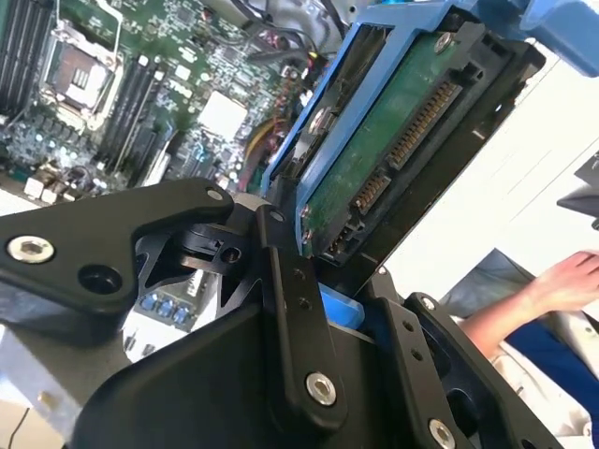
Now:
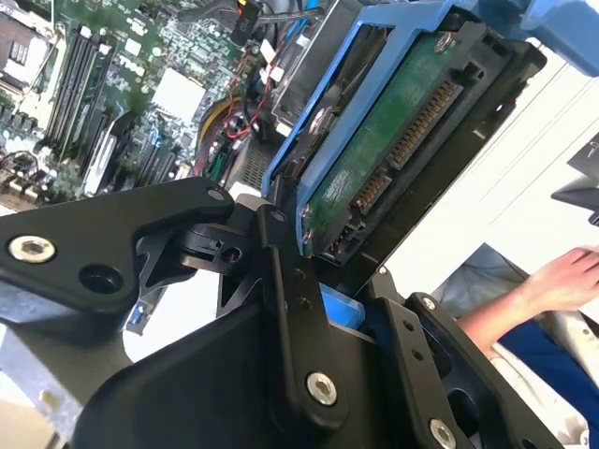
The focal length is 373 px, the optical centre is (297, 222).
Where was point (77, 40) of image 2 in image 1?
[133, 67]
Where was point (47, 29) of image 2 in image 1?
[108, 58]
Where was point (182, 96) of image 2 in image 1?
[226, 116]
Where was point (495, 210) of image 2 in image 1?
[506, 218]
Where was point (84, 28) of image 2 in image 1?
[142, 57]
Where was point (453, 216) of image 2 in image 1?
[467, 223]
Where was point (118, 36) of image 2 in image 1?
[170, 62]
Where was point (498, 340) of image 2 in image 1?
[505, 339]
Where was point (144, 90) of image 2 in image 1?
[191, 110]
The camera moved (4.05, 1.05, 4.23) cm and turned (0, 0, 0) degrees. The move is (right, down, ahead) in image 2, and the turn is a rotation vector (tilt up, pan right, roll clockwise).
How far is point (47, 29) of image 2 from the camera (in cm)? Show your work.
In image 1: (108, 58)
Lens distortion: small
Corrected for the turn = (108, 58) rotated by (0, 0, 0) degrees = (108, 58)
Parallax in x = 108 - 47 = 61 px
Pixels from centre = 108 - 297 = -189 px
Depth = (focal length * move right - pixels from centre * move ahead) / parallax = (373 * 4.05 - (-189) * 4.23) / 61 = (1510.65 - (-799.47)) / 61 = 2310.12 / 61 = 37.9 cm
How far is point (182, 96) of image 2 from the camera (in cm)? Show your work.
In image 1: (226, 116)
Lens distortion: small
Corrected for the turn = (226, 116) rotated by (0, 0, 0) degrees = (226, 116)
Parallax in x = 226 - 182 = 44 px
Pixels from centre = 226 - 297 = -71 px
Depth = (focal length * move right - pixels from centre * move ahead) / parallax = (373 * 4.05 - (-71) * 4.23) / 44 = (1510.65 - (-300.33)) / 44 = 1810.98 / 44 = 41.2 cm
